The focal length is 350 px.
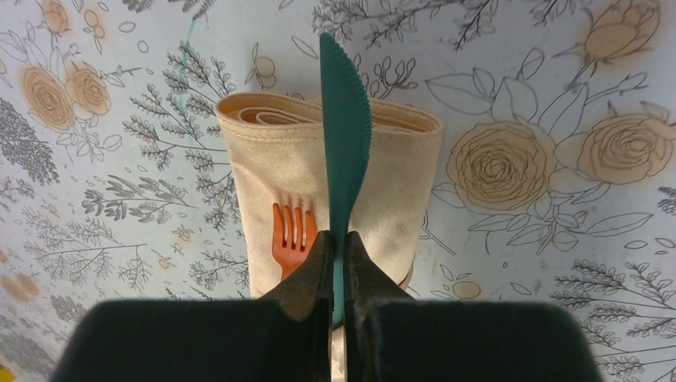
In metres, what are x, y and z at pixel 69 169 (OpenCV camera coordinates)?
(-0.189, -0.017, 0.237)

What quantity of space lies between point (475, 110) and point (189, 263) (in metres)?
0.207

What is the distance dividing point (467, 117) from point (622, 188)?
62mm

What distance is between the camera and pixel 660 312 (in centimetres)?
14.1

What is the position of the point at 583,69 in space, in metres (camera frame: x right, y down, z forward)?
(0.080, -0.042, 0.113)

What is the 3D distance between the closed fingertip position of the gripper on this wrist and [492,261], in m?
0.071

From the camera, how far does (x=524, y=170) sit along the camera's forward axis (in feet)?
0.440

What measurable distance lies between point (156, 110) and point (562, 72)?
7.40 inches

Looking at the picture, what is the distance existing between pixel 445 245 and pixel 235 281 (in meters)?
0.141

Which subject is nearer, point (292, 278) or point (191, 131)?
point (292, 278)

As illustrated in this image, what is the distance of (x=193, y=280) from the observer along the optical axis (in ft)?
0.807

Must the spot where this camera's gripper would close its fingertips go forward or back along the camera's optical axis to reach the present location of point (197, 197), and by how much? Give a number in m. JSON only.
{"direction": "forward", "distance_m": 0.056}

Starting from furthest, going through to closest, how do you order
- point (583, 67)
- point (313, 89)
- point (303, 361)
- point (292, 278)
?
1. point (313, 89)
2. point (583, 67)
3. point (292, 278)
4. point (303, 361)

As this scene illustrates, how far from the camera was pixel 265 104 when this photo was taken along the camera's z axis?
14.2 cm

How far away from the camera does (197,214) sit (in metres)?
0.212

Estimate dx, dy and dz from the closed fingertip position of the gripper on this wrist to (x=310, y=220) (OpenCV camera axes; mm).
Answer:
(-13, -7, 1)

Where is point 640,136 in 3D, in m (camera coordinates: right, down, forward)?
(0.102, -0.020, 0.116)

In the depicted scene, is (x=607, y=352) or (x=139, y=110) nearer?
(x=607, y=352)

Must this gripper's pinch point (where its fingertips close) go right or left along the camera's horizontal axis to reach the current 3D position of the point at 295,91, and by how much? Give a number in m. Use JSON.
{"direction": "left", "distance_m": 0.020}

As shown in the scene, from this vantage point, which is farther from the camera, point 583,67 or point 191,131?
point 191,131

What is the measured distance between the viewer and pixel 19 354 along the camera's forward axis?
0.469 meters

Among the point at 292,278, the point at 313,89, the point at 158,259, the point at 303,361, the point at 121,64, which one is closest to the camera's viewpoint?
the point at 303,361

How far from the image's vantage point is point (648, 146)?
0.117m

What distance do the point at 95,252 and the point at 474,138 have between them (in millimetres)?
297

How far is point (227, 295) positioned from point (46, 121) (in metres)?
0.164

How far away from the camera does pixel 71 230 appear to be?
0.897 feet

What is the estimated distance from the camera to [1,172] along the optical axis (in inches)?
10.61
